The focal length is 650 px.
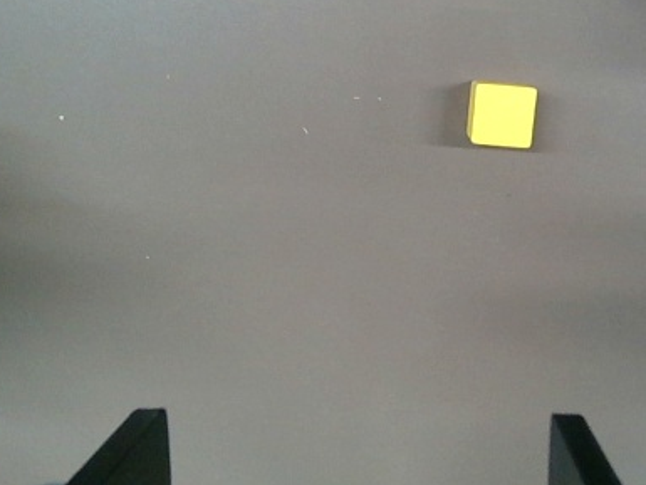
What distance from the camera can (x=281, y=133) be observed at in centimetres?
58.9

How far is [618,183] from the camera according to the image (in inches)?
22.14

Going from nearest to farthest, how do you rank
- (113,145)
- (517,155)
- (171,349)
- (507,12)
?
1. (507,12)
2. (517,155)
3. (113,145)
4. (171,349)

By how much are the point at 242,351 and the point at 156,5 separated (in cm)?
33.0

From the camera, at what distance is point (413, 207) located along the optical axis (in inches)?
23.40

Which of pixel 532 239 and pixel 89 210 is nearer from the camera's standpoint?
pixel 532 239

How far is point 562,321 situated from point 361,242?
209mm

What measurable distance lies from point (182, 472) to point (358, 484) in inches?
7.16

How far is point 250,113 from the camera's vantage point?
0.588m

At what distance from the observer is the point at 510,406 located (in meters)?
0.642

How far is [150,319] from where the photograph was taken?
0.661m

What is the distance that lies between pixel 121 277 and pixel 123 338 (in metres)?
0.063

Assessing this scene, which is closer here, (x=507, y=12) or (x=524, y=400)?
(x=507, y=12)

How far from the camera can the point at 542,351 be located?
62.0cm

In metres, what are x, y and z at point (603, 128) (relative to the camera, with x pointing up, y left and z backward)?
(0.102, -0.251, -0.550)

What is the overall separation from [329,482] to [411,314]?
20.5 centimetres

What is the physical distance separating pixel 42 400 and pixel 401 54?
1.625 ft

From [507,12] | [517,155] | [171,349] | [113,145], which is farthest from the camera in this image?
[171,349]

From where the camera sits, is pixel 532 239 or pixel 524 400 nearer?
pixel 532 239

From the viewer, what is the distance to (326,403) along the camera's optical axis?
66.6cm

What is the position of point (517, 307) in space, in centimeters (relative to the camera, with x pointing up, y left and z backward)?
(-6.3, -18.7, -61.1)

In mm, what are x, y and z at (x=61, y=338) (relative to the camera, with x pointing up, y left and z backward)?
(-92, 253, -680)

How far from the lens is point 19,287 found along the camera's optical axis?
2.193ft
